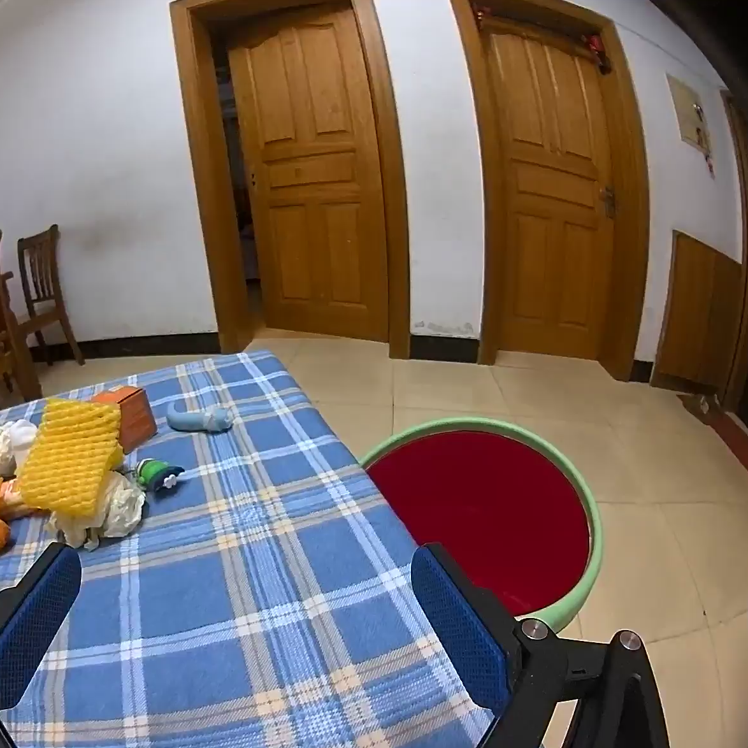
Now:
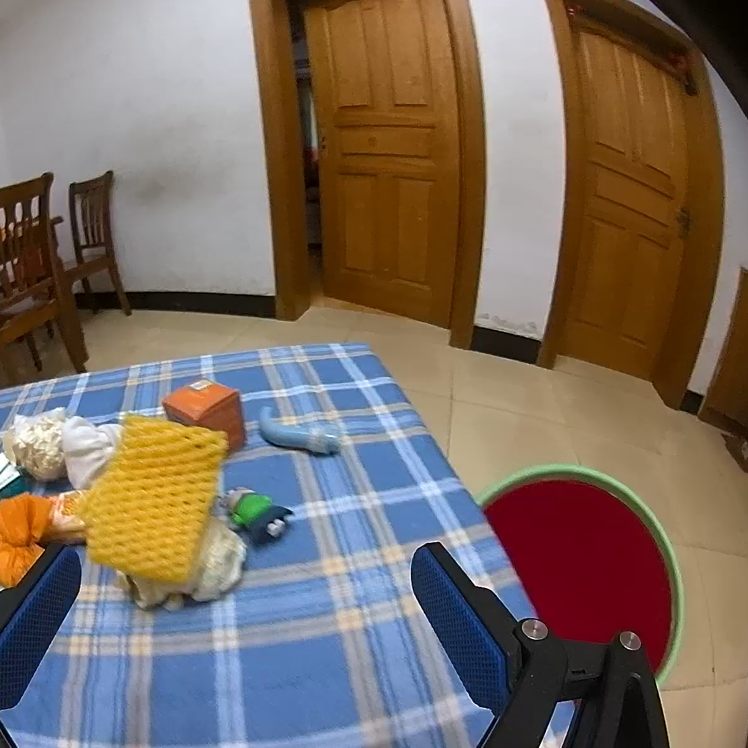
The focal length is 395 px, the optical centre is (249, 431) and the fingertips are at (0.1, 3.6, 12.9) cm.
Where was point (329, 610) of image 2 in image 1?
[211, 536]
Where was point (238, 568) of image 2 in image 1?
[139, 511]
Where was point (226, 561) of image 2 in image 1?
[128, 503]
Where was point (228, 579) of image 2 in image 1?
[131, 519]
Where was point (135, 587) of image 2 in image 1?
[61, 532]
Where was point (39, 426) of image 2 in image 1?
out of view
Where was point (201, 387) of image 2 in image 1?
[116, 389]
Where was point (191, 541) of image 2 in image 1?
[95, 481]
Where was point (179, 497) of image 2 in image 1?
[86, 452]
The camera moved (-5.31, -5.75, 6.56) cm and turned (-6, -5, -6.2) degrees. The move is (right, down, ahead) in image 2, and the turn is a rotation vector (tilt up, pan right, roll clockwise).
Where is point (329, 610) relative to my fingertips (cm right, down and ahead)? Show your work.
Same point in image 1: (211, 536)
Lens distortion: too large to triangulate
Depth by eye ≈ 19.9 cm
Right of the camera ≈ 4.4 cm
Down from the camera ≈ 9.9 cm
From the fingertips = (right, down, depth) − fingertips = (4.4, 9.9, 19.9) − (0.1, 3.6, 12.9) = (4.3, 6.3, 7.0) cm
If I closed now, would that point be between the fingertips? no
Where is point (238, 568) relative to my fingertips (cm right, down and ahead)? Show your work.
Same point in image 1: (139, 511)
Lens distortion: small
With the camera's turn undone = (139, 511) rotated by (6, 5, 6.2) degrees = (171, 458)
Parallax in y = 458 − 568 = -110 px
Pixels from centre = 458 − 431 = 27 px
Depth = (focal length × move down − pixels from centre × move ahead) / parallax = (395 × (-5.75) − 27 × 6.56) / (-110) = (-2271.25 − 177.12) / (-110) = -2448.37 / (-110) = 22.3 cm
Right of the camera ≈ -0.6 cm
Down from the camera ≈ 8.1 cm
From the fingertips = (right, down, depth) − fingertips = (-0.6, 8.1, 22.3) − (0.1, 3.6, 12.9) = (-0.7, 4.5, 9.4) cm
If I closed now, would that point be between the fingertips? no
